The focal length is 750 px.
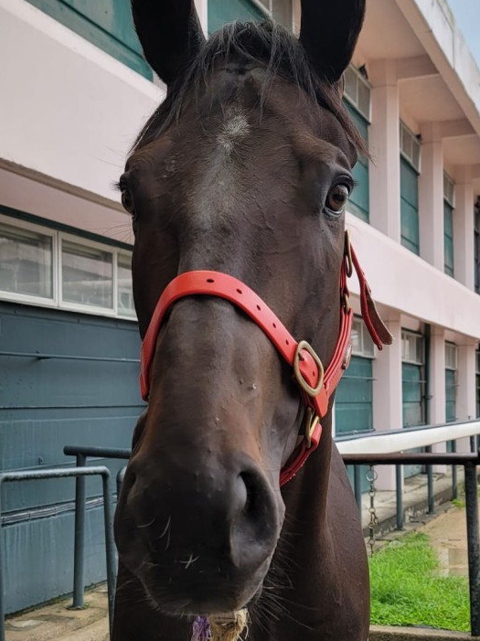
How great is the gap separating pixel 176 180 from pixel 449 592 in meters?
5.60

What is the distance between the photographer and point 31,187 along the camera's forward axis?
4.89 metres

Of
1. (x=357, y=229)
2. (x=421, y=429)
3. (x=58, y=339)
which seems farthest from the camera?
(x=357, y=229)

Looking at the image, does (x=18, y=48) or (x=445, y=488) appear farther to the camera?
(x=445, y=488)

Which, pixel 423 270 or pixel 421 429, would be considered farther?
pixel 423 270

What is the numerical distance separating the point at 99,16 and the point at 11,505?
363cm

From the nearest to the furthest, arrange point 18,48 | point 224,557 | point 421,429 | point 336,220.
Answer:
point 224,557, point 336,220, point 18,48, point 421,429

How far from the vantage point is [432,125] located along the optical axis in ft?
47.9

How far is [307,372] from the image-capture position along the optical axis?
4.01 feet

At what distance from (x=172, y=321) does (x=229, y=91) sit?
545 millimetres

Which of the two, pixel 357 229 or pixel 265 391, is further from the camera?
pixel 357 229

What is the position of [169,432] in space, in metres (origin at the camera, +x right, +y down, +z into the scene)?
(-0.09, 0.14, 0.94)

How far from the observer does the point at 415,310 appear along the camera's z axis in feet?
37.5

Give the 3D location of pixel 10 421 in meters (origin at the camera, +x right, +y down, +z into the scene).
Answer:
(-1.55, 0.69, 5.10)

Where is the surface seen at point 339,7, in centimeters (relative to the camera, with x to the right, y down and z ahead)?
(21, -65, 165)

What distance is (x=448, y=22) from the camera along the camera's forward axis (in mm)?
11467

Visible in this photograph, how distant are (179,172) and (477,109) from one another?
13.3 meters

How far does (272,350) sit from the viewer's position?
45.4 inches

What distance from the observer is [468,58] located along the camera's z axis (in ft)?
41.6

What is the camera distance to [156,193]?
134 cm

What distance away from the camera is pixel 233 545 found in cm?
92

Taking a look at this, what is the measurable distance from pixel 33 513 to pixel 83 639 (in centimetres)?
107

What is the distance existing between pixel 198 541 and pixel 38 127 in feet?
12.5
